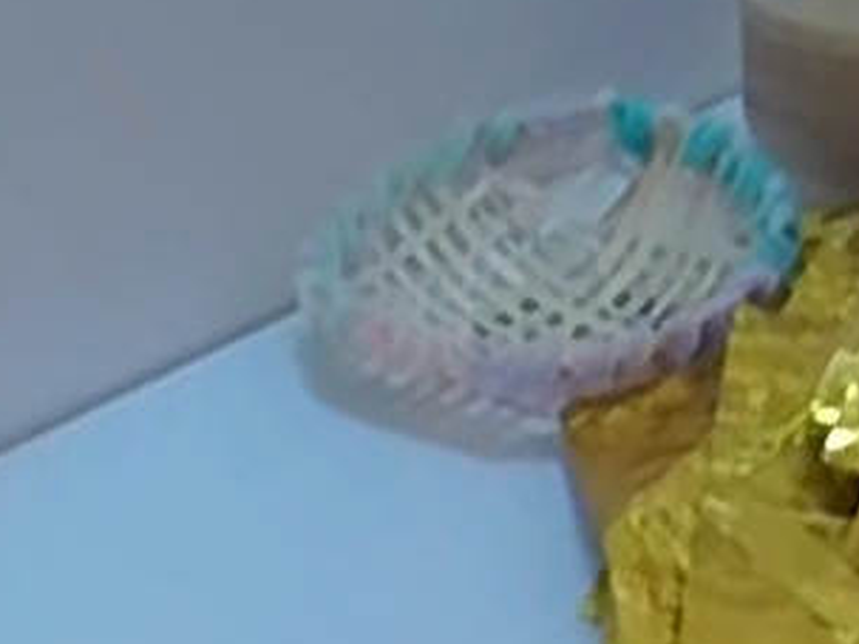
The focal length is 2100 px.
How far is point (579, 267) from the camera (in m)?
0.525
